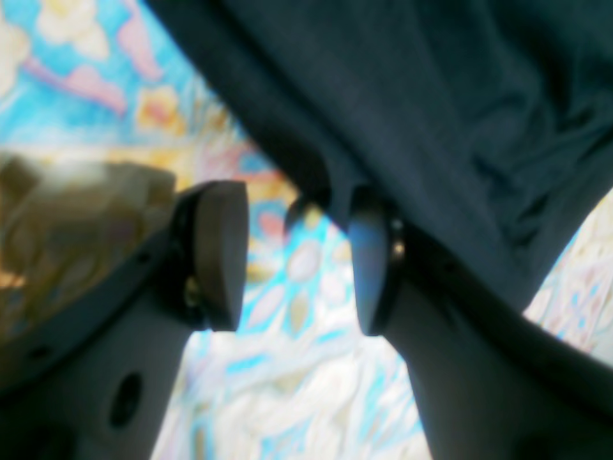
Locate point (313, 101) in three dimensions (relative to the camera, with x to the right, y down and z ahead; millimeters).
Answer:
(2, -40, 110)

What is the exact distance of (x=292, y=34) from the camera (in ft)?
0.329

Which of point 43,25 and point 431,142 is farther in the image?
point 431,142

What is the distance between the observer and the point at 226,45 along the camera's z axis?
0.306 feet

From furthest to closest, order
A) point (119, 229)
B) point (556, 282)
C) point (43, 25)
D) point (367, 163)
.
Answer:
point (556, 282) → point (367, 163) → point (119, 229) → point (43, 25)

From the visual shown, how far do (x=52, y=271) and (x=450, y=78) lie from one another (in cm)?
15.3

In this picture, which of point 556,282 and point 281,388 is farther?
point 556,282

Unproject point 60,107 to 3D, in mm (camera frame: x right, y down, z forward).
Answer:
(-58, -29, 80)

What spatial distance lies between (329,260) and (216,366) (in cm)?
5.6

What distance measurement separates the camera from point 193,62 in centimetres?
9.1

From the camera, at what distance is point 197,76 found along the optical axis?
0.304ft

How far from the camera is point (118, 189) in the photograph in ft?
0.301

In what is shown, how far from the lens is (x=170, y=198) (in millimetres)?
99

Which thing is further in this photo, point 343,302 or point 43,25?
point 343,302

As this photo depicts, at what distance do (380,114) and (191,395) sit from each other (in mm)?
121

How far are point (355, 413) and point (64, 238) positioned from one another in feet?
0.501

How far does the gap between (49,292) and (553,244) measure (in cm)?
25.1

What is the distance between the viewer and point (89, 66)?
8.0cm

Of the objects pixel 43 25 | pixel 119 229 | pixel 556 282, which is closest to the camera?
pixel 43 25

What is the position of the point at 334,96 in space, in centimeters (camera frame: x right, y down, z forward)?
(0.9, -4.3, 11.3)

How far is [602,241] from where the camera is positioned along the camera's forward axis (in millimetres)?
260

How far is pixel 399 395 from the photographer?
189 mm

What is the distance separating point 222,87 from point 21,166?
0.053 m
